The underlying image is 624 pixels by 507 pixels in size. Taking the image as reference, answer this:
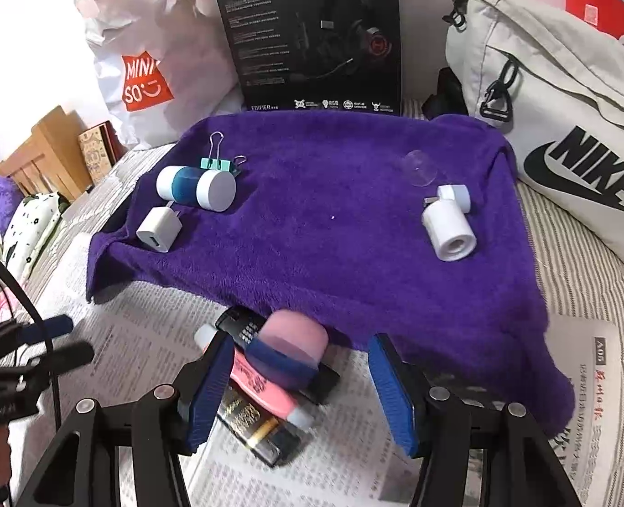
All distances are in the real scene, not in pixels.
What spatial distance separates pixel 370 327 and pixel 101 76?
476mm

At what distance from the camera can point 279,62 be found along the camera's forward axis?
287 millimetres

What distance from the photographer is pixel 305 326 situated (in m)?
0.136

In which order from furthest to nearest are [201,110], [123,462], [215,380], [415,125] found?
[201,110] > [415,125] > [123,462] > [215,380]

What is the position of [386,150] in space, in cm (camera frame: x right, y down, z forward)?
(7.2, -9.9, 25.2)

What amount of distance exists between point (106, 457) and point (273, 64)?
1.251 ft

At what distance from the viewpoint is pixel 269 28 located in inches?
9.87

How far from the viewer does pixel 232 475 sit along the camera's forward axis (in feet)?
0.366

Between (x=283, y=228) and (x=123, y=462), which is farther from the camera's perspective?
(x=283, y=228)

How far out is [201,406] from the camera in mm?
71

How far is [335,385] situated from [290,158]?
0.214 meters

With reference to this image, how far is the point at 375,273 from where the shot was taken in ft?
0.579

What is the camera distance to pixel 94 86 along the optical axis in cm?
45.8

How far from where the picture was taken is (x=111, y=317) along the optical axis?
0.185m

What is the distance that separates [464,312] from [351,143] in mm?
191

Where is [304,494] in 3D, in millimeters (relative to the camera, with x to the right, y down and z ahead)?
(-3, 122, 104)

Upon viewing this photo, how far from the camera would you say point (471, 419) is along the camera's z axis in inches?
2.54

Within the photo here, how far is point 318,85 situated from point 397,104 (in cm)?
9.9

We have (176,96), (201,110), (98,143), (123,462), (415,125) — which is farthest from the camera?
(98,143)

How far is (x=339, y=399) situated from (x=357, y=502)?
60 mm

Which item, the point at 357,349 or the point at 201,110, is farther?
the point at 201,110

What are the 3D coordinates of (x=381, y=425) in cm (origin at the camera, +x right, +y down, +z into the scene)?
(3.7, 8.9, 12.4)

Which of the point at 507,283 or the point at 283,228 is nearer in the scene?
the point at 507,283
